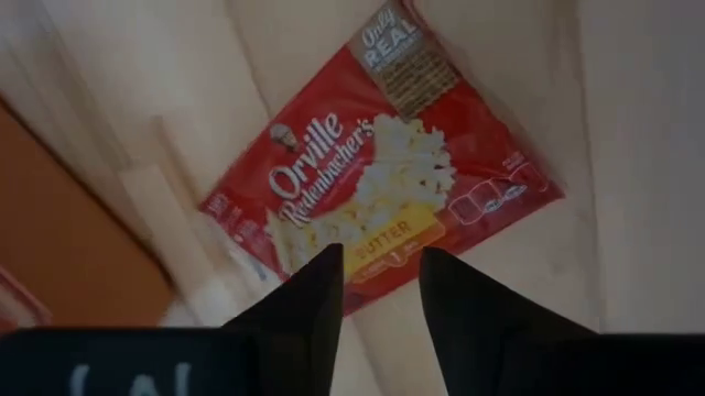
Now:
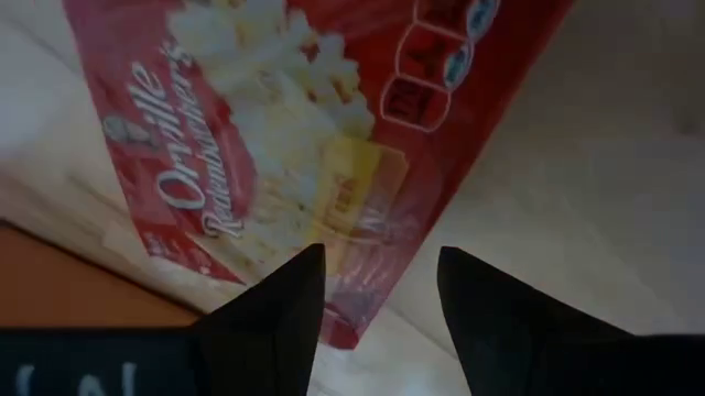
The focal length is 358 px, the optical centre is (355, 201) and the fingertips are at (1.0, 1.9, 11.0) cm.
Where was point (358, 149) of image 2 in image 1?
[425, 215]
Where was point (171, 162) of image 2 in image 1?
[293, 164]
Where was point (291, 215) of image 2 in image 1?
[351, 229]
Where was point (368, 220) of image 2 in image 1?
[398, 252]
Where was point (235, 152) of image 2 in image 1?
[347, 181]
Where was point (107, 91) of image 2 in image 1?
[296, 114]
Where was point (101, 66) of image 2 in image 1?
[309, 104]
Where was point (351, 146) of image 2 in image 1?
[423, 212]
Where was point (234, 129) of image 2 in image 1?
[360, 172]
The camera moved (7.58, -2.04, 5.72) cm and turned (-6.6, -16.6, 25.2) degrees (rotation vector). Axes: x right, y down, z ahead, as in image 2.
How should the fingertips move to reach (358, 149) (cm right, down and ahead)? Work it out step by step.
Same point in image 1: (425, 215)
Lens distortion: small
With the camera's turn undone = (425, 215) rotated by (6.6, 16.6, -25.2) degrees = (530, 115)
Disparity in x = 530 - 358 = 172 px
Pixels from centre = 530 - 355 = 175 px
Depth = (focal length · move right - pixels from centre · move ahead) / disparity = (358 · 7.58 - 175 · 5.72) / 172 = (2713.64 - 1001) / 172 = 1712.64 / 172 = 10.0 cm
Right of the camera = (x - centre x) · depth / focal length = (358 - 355) · 10.0 / 358 = 0.1 cm
Down from the camera = (y - centre y) · depth / focal length = (149 - 201) · 10.0 / 358 = -1.5 cm
From the fingertips = (right, down, depth) - fingertips = (0.1, -1.5, 10.0) - (1.0, 1.9, 11.0) = (-0.9, -3.4, -1.0) cm
Between the fingers? no
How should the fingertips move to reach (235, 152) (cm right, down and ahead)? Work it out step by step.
Same point in image 1: (347, 181)
Lens distortion: small
With the camera's turn undone = (347, 181) rotated by (6.6, 16.6, -25.2) degrees = (433, 121)
Disparity in x = 433 - 235 = 198 px
Pixels from centre = 433 - 355 = 78 px
Depth = (focal length · move right - pixels from centre · move ahead) / disparity = (358 · 7.58 - 78 · 5.72) / 198 = (2713.64 - 446.16) / 198 = 2267.48 / 198 = 11.5 cm
Right of the camera = (x - centre x) · depth / focal length = (235 - 355) · 11.5 / 358 = -3.9 cm
Down from the camera = (y - centre y) · depth / focal length = (152 - 201) · 11.5 / 358 = -1.6 cm
From the fingertips = (right, down, depth) - fingertips = (-3.9, -1.6, 11.5) - (1.0, 1.9, 11.0) = (-4.9, -3.5, 0.5) cm
Between the fingers? no
